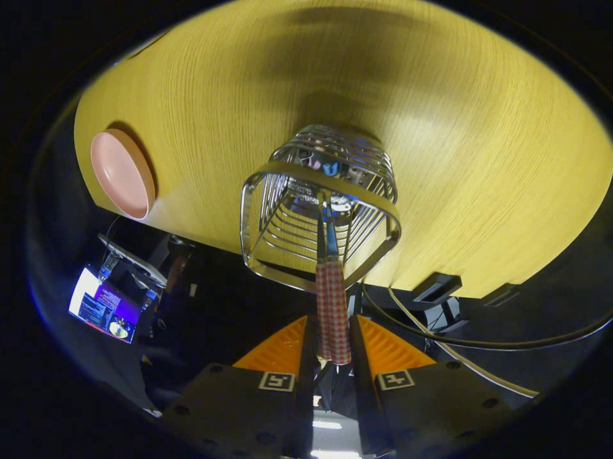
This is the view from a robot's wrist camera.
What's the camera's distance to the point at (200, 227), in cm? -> Roughly 31.6 cm from the viewpoint.
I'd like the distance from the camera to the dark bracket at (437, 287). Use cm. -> The depth is 25.5 cm.
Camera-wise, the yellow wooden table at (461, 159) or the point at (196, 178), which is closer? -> Closer: the yellow wooden table at (461, 159)
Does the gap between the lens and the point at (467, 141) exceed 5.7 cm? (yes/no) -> yes
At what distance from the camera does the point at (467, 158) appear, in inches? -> The camera is 4.8 in from the point at (467, 158).
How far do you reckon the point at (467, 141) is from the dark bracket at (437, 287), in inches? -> About 9.5 in, straight-line.
